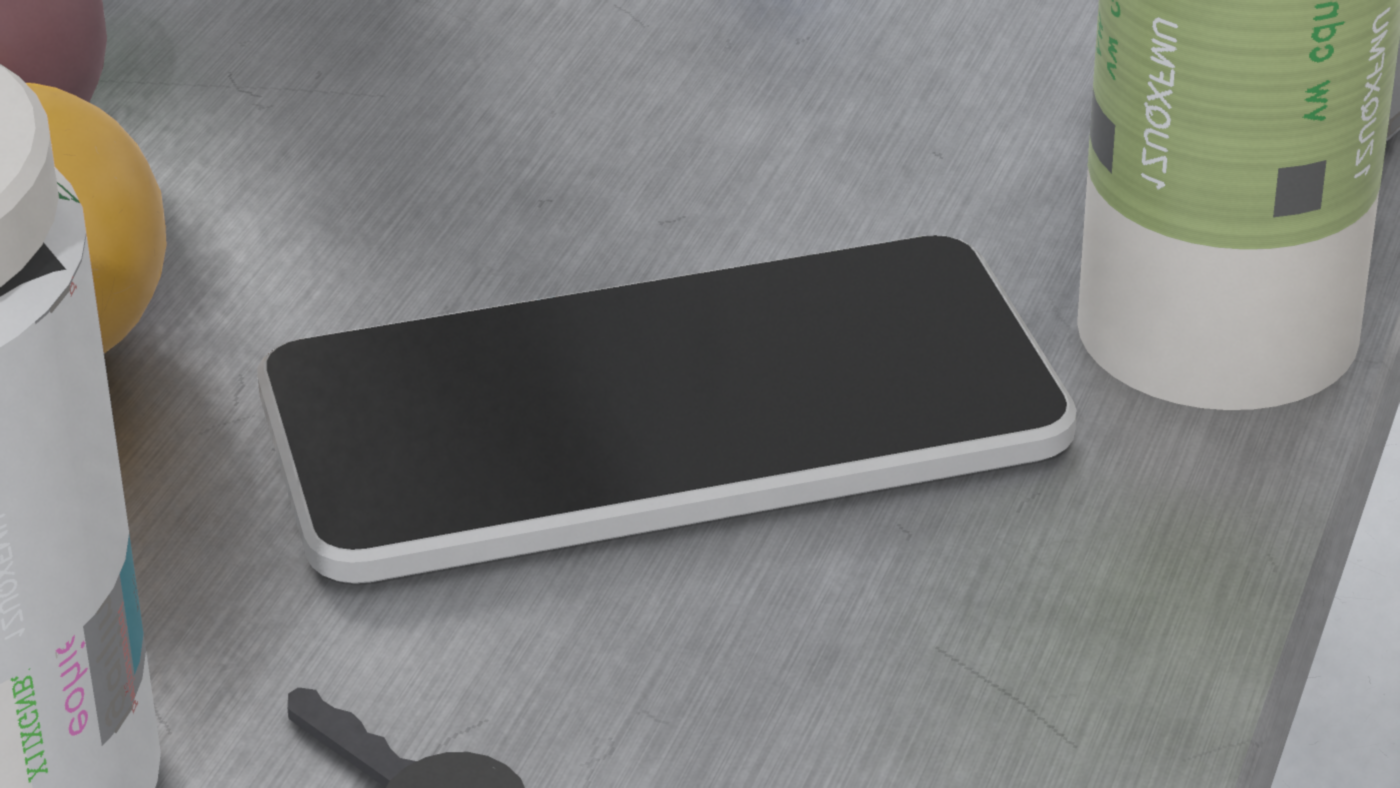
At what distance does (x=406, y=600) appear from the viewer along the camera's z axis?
643 millimetres

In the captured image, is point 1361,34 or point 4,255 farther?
point 1361,34

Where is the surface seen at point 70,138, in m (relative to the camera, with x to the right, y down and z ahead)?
(-0.128, -0.052, 0.675)

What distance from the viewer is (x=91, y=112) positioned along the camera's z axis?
2.253 ft

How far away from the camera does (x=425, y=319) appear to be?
0.705 metres

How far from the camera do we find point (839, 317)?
0.704 metres

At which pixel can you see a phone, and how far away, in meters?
(654,406), 0.679 meters

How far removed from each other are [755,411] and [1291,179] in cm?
11.7

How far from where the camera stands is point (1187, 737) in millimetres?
609

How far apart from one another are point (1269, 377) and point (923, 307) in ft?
0.244

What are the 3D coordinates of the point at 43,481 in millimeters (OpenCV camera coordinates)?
(-104, 14, 527)

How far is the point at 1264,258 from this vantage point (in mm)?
667

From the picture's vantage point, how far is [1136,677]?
2.042ft

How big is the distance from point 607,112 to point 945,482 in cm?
16.1

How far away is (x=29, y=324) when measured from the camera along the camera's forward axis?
51.2cm

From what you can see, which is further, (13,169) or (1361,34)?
(1361,34)

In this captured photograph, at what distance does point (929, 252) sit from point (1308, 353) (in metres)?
0.087
